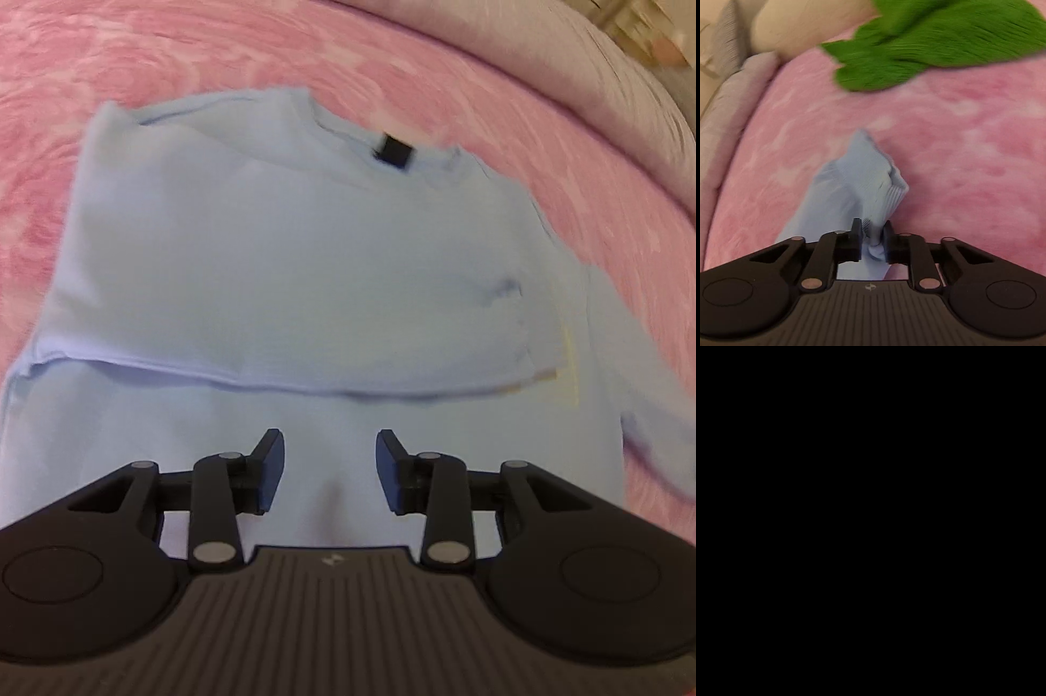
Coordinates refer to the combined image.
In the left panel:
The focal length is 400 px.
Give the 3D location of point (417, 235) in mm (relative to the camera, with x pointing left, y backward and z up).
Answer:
(-53, -297, 85)

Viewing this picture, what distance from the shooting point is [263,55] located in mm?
307

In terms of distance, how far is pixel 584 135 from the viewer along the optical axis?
0.536 m

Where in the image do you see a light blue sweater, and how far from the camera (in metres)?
(287, 279), 0.239 metres

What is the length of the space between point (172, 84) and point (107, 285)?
7.57 inches

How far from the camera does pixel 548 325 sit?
0.325 m

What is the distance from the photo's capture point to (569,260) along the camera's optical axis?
37.3 cm

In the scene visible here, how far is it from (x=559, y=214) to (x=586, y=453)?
0.858ft

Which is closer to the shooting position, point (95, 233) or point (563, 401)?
point (95, 233)

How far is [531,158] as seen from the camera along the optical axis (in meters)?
0.418

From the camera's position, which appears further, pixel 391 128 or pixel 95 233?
pixel 391 128

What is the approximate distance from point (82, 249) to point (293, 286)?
0.131 m

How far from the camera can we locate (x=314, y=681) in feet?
0.122

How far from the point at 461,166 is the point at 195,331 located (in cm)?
29.2

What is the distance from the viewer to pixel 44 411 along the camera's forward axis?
0.520 feet

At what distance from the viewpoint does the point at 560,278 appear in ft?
1.168

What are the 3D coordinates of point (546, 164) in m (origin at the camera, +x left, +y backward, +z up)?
(-0.249, -0.427, 0.230)

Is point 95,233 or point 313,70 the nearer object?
point 95,233
